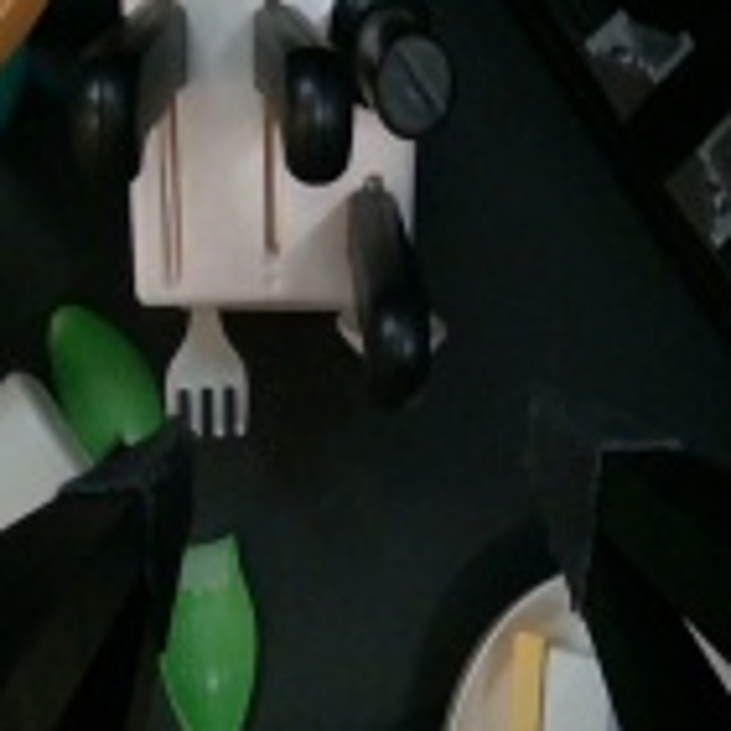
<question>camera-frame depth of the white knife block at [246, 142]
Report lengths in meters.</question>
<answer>That's 0.193 metres.</answer>
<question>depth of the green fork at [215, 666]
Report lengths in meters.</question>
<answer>That's 0.279 metres.</answer>
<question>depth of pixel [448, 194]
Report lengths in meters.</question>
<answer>That's 0.323 metres.</answer>
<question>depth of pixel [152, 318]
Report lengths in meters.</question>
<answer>That's 0.305 metres.</answer>
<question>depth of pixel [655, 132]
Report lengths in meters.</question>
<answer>That's 0.299 metres.</answer>
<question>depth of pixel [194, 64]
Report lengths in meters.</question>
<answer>That's 0.188 metres.</answer>
